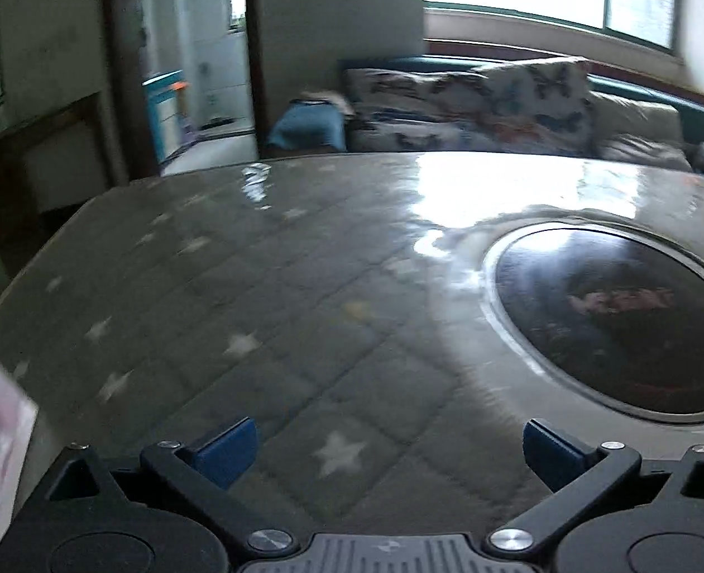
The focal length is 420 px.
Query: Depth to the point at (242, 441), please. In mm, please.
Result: about 126 millimetres
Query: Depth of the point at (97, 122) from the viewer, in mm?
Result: about 1824 millimetres
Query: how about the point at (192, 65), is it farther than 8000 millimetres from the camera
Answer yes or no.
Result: no
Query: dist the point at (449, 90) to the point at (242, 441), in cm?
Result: about 176.5 centimetres
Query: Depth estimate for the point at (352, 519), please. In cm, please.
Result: about 15.5 centimetres
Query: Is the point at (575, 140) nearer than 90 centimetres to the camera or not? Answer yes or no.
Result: no
